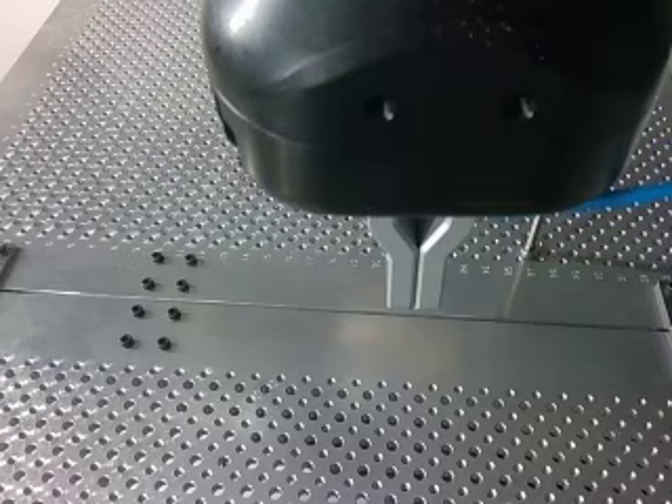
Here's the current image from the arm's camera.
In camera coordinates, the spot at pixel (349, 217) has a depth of 62.0 cm.
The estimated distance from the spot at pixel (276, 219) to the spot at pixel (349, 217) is 7.1 cm.
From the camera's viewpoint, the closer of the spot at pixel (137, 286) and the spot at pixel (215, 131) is the spot at pixel (137, 286).
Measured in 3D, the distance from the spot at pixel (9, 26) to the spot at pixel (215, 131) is 37.9 cm.
